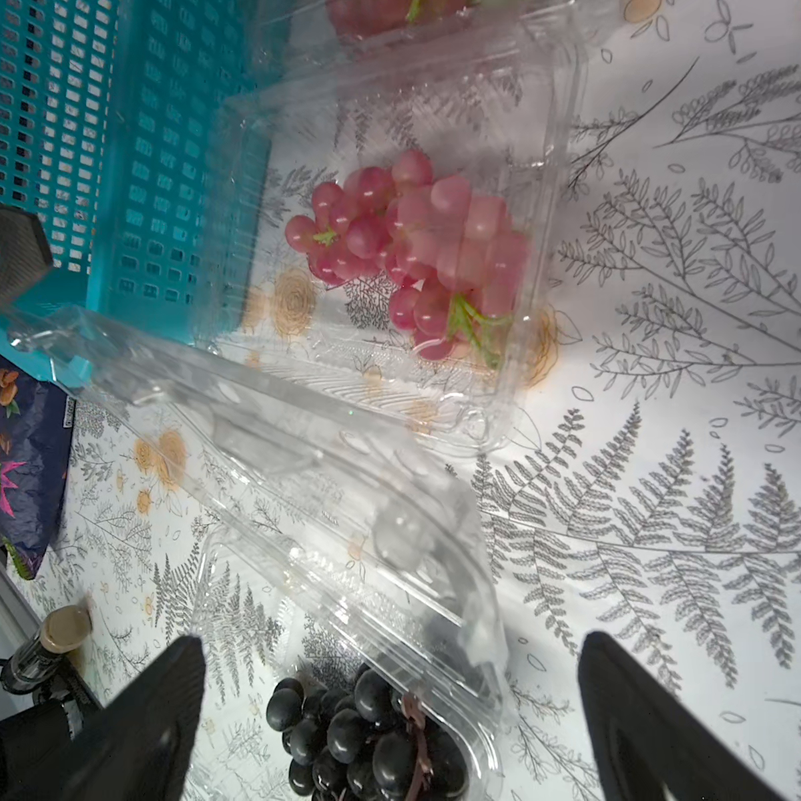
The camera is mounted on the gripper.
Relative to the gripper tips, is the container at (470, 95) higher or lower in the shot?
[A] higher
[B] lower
A

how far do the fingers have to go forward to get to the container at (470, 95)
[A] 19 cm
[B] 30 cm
A

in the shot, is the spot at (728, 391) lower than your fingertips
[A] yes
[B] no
B

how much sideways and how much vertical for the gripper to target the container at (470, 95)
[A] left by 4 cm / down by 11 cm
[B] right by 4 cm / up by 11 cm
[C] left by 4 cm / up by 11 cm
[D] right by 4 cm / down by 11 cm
B

